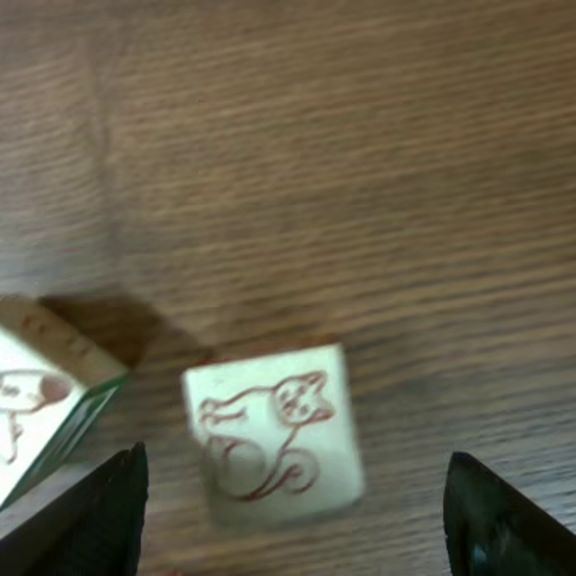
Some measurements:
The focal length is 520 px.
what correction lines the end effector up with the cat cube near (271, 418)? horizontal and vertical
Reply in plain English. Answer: Shift it 0.4 centimetres to the left and 0.9 centimetres up.
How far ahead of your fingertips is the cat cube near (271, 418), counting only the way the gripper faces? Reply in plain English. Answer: 0.6 centimetres or so.
